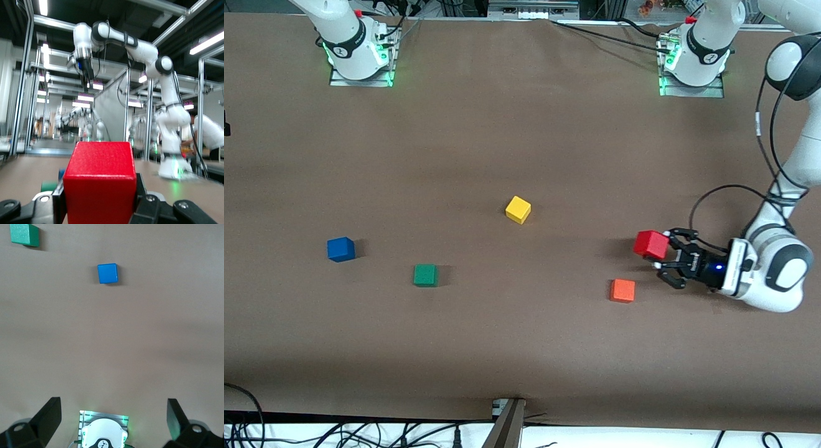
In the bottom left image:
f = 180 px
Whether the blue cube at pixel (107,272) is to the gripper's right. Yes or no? No
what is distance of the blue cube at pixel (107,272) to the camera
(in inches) 18.9 inches
